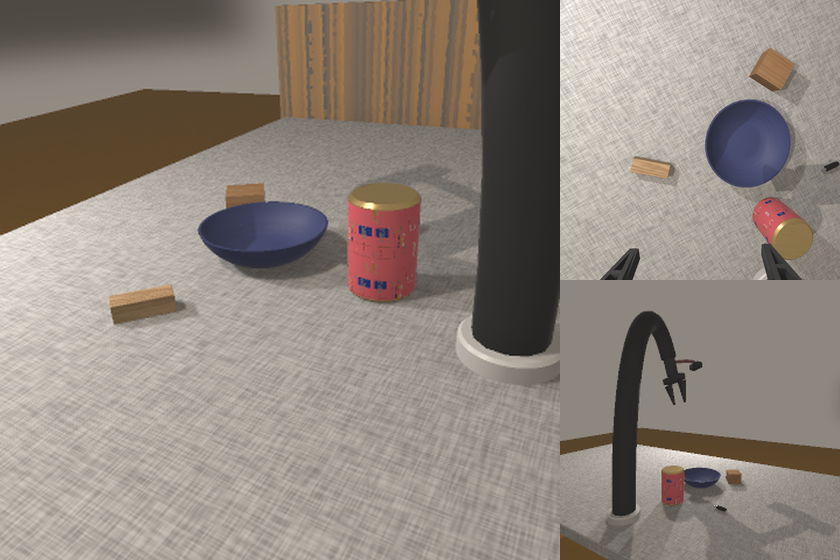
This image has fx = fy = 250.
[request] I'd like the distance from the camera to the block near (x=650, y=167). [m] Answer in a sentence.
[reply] It's roughly 0.451m from the lens.
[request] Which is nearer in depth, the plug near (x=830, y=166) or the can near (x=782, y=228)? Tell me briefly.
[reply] The can, it seems.
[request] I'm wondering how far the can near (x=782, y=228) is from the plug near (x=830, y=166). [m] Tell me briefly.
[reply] 0.195m or so.
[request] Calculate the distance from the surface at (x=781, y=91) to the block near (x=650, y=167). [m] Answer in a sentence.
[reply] It comes to 0.293m.
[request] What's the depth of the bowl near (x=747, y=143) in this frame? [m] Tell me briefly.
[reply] Approximately 0.484m.
